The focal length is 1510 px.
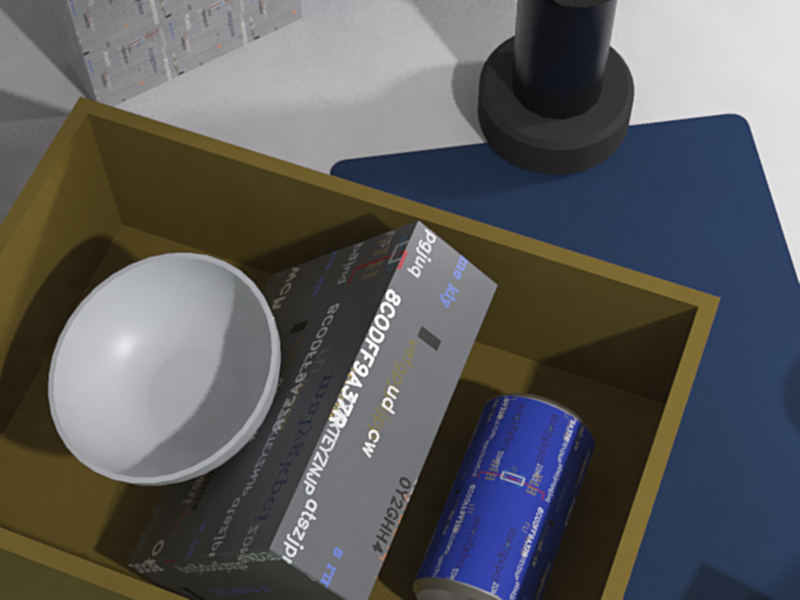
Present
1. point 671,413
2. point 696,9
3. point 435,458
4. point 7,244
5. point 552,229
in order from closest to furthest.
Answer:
point 671,413
point 7,244
point 435,458
point 552,229
point 696,9

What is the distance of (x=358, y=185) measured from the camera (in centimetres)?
83.6

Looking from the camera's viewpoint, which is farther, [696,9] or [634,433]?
[696,9]

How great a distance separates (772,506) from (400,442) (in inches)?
9.70

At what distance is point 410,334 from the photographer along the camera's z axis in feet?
2.52

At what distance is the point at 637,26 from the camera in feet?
3.43

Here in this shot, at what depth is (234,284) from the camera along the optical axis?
2.642ft

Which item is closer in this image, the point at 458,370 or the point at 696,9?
the point at 458,370

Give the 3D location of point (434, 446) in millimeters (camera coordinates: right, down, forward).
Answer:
(20, 86, 884)

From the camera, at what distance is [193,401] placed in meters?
0.81

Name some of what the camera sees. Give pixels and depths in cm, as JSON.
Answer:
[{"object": "box", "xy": [328, 428], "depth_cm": 72.8}]

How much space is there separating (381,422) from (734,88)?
41.2 cm

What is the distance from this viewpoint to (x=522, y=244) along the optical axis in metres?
0.81

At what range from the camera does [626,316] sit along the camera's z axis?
83.0 centimetres

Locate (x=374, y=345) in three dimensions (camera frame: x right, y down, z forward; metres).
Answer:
(-0.013, 0.023, 0.754)

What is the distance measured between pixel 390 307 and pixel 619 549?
0.17 meters

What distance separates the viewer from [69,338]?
80.9cm

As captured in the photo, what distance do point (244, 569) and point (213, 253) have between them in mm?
272
